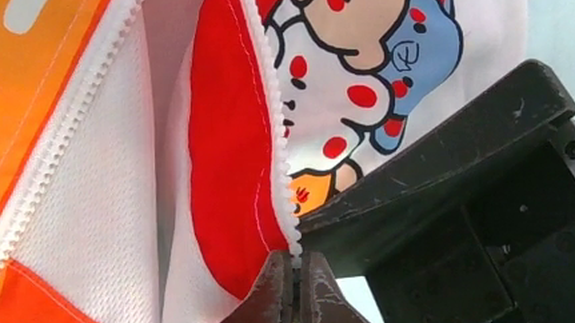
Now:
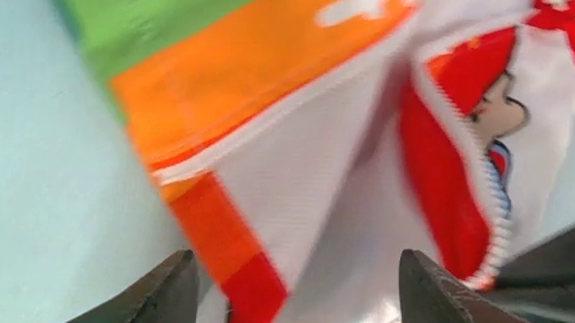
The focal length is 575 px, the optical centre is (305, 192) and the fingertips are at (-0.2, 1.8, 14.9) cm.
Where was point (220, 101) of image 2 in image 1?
out of view
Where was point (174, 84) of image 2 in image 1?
out of view
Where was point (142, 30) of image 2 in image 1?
out of view
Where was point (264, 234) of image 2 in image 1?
[96, 311]
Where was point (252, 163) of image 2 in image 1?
[51, 231]
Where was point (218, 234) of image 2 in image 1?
out of view
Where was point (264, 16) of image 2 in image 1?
out of view
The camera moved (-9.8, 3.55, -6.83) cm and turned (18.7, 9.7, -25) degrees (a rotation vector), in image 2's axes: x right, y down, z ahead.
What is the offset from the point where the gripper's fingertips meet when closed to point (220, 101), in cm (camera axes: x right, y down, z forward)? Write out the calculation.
In image 1: out of view, so can't triangulate
Estimated depth ≈ 21.2 cm
Right of the camera = (x − centre x) × depth / focal length = (220 − 305) × 21.2 / 575 = -3.1 cm
Down from the camera = (y − centre y) × depth / focal length = (101 − 192) × 21.2 / 575 = -3.4 cm
From the fingertips = (right, down, depth) − fingertips = (-3.1, -3.4, 21.2) − (-0.2, 1.8, 14.9) = (-2.9, -5.2, 6.3) cm
If I closed now, would that point be between the fingertips? no
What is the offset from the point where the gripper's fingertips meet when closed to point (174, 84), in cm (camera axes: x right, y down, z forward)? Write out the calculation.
In image 1: out of view, so can't triangulate
Estimated depth ≈ 20.1 cm
Right of the camera = (x − centre x) × depth / focal length = (174 − 305) × 20.1 / 575 = -4.6 cm
Down from the camera = (y − centre y) × depth / focal length = (84 − 192) × 20.1 / 575 = -3.8 cm
From the fingertips = (right, down, depth) − fingertips = (-4.6, -3.8, 20.1) − (-0.2, 1.8, 14.9) = (-4.4, -5.6, 5.2) cm
If I closed now, would that point be between the fingertips? no
